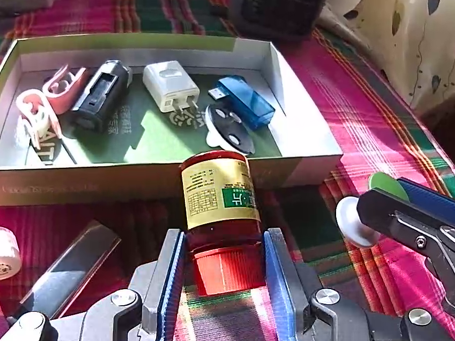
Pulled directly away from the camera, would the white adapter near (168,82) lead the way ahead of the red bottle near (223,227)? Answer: yes
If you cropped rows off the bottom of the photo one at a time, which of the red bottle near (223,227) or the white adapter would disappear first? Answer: the red bottle
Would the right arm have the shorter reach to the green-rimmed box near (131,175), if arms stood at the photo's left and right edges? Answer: no
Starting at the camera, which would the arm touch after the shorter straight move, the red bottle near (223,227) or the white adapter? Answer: the red bottle
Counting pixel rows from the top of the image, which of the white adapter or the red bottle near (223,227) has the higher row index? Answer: the red bottle
